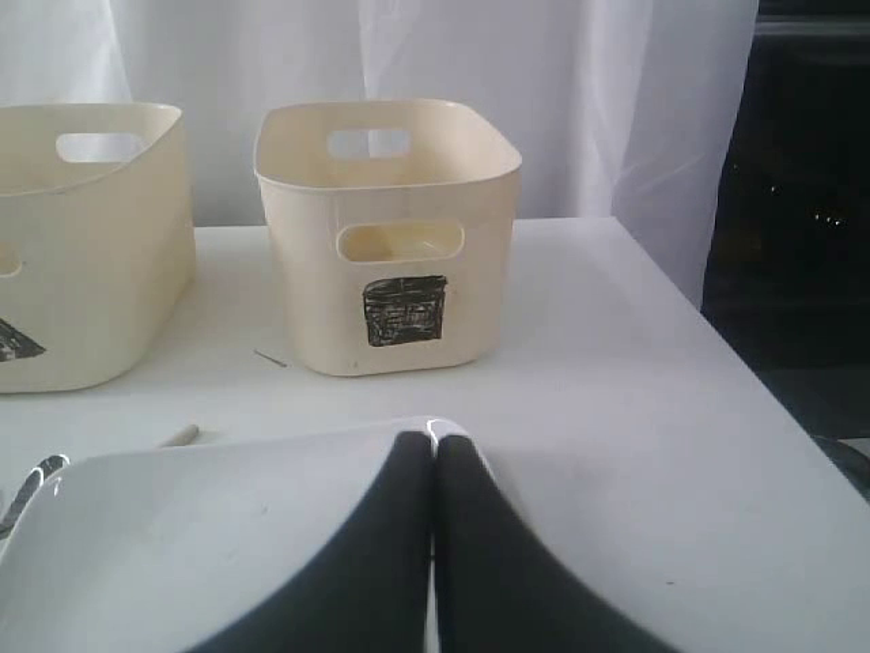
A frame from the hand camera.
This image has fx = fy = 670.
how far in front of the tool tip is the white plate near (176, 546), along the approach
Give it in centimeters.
17.3 cm
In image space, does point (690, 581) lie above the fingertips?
No
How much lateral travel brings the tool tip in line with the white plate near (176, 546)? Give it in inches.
Left 4.9 in
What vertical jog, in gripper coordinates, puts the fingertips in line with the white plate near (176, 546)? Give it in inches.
Down 6.4 in
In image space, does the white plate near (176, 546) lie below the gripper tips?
Yes
